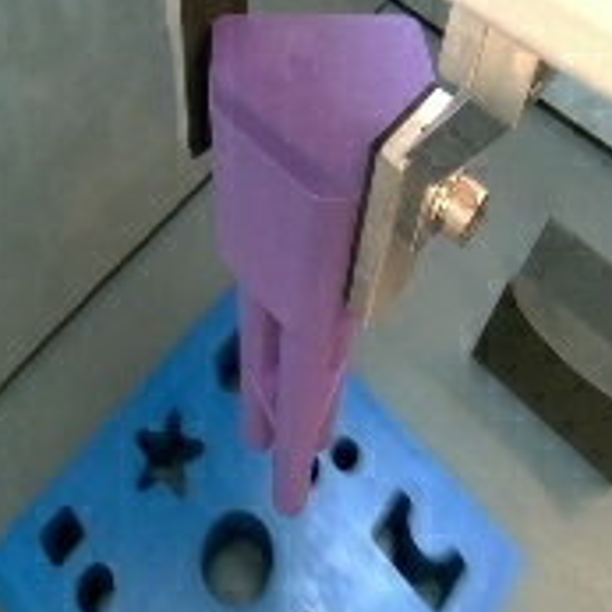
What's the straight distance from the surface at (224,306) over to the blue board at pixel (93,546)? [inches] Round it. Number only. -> 6
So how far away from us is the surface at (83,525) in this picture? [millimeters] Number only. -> 319
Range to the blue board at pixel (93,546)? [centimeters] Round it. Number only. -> 31
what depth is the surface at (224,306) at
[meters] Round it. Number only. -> 0.39
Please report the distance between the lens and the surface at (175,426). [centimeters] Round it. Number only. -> 37
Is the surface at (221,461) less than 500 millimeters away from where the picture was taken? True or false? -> True
